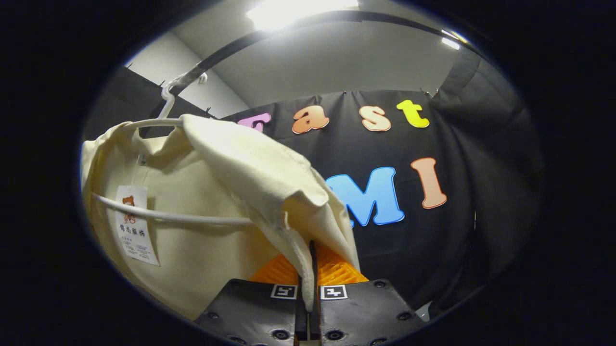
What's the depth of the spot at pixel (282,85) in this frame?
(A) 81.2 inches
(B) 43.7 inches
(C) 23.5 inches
A
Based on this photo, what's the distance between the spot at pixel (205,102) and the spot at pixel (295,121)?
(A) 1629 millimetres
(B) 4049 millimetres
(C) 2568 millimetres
A
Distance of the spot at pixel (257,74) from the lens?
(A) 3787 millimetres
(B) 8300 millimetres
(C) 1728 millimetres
C
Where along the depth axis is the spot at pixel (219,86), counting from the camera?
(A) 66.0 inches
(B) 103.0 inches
A
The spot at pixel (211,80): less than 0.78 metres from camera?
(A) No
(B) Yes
A
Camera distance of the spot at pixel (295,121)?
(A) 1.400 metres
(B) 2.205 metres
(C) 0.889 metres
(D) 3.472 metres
C
